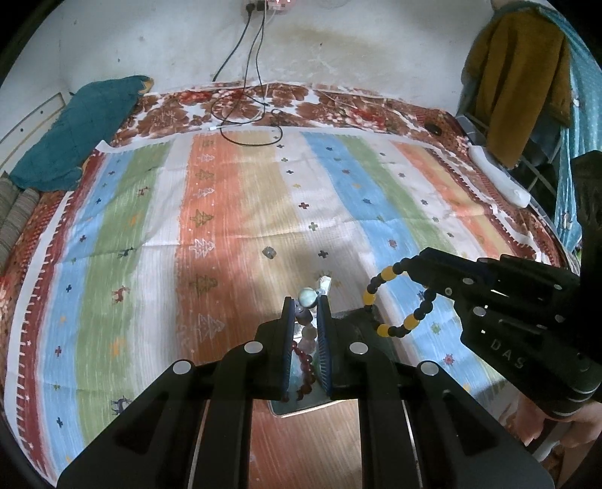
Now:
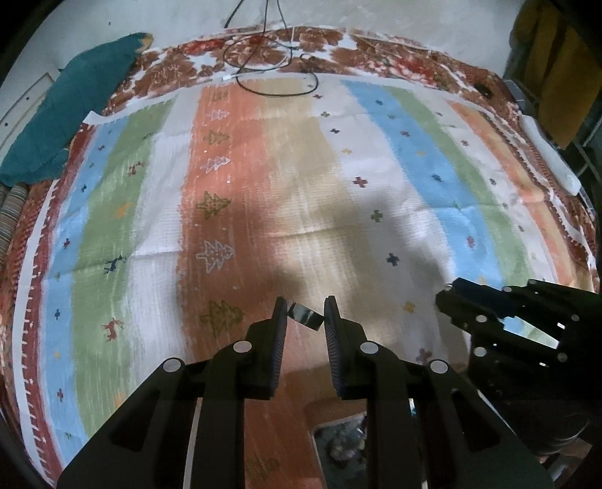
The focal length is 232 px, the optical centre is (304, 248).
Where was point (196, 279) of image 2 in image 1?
[188, 261]
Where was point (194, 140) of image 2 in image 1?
[189, 175]
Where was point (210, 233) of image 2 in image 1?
[199, 235]
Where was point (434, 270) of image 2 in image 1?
[356, 261]
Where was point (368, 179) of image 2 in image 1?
[309, 203]
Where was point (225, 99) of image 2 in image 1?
[211, 146]
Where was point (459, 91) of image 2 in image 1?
[409, 132]
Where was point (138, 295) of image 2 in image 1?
[145, 271]
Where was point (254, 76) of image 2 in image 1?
[234, 128]
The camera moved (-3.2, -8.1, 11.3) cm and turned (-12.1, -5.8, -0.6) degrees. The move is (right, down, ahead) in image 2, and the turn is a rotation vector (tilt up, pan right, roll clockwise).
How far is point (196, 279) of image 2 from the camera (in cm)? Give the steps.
In image 1: (188, 261)
Lens distortion: too large to triangulate
Depth ≈ 21.4 cm
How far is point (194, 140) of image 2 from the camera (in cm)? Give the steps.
In image 1: (189, 175)
Lens distortion: too large to triangulate
Depth ≈ 30.4 cm
